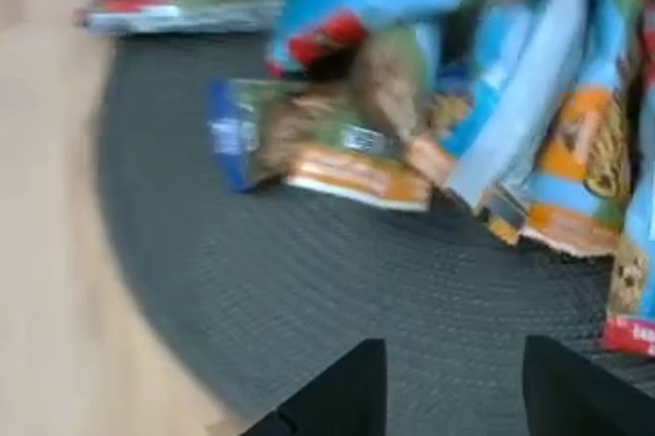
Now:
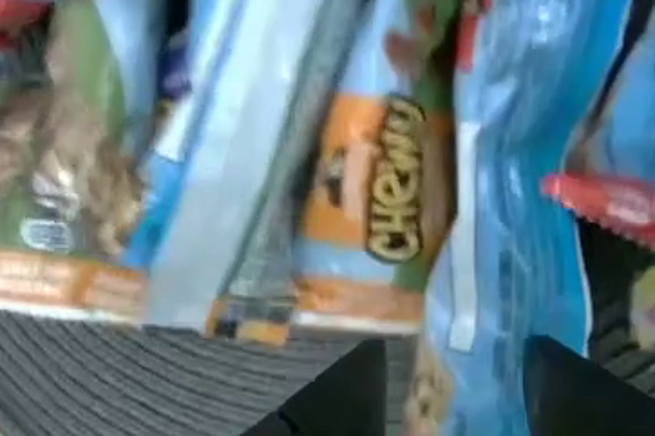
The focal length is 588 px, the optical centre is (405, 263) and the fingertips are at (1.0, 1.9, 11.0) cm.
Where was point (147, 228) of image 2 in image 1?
[458, 137]
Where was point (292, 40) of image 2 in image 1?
[554, 56]
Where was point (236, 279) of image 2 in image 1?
[506, 178]
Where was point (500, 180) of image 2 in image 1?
out of view
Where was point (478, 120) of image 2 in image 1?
out of view
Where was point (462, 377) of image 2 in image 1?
out of view
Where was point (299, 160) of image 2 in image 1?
[549, 123]
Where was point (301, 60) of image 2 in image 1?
[561, 67]
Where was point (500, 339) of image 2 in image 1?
out of view
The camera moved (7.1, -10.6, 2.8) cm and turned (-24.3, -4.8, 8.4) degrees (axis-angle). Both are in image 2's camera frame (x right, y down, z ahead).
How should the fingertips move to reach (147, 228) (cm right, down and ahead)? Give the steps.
Same point in image 1: (458, 137)
Lens distortion: small
Corrected for the turn = (458, 137) rotated by (24.3, 4.8, -8.4) degrees = (481, -186)
Shift in y = -186 - 228 = -414 px
Pixels from centre = -186 - 263 = -449 px
Depth = (focal length * move down - pixels from centre * move ahead) / shift = (588 * (-10.6) - (-449) * 2.8) / (-414) = (-6232.8 - (-1257.2)) / (-414) = -4975.6 / (-414) = 12.0 cm
Right of the camera = (x - centre x) * depth / focal length = (147 - 405) * 12.0 / 588 = -5.3 cm
Down from the camera = (y - centre y) * depth / focal length = (228 - 263) * 12.0 / 588 = -0.7 cm
Offset = (right, down, depth) - fingertips = (-5.3, -0.7, 12.0) - (1.0, 1.9, 11.0) = (-6.3, -2.6, 1.0) cm
Is that point where the fingertips would close? no
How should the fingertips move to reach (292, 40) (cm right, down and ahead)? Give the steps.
Same point in image 1: (554, 56)
Lens distortion: small
Corrected for the turn = (554, 56) rotated by (24.3, 4.8, -8.4) degrees = (600, -346)
Shift in y = -346 - 40 = -386 px
Pixels from centre = -346 - 263 = -609 px
Depth = (focal length * move down - pixels from centre * move ahead) / shift = (588 * (-10.6) - (-609) * 2.8) / (-386) = (-6232.8 - (-1705.2)) / (-386) = -4527.6 / (-386) = 11.7 cm
Right of the camera = (x - centre x) * depth / focal length = (292 - 405) * 11.7 / 588 = -2.2 cm
Down from the camera = (y - centre y) * depth / focal length = (40 - 263) * 11.7 / 588 = -4.4 cm
Offset = (right, down, depth) - fingertips = (-2.2, -4.4, 11.7) - (1.0, 1.9, 11.0) = (-3.2, -6.3, 0.7) cm
Is that point where the fingertips would close? no
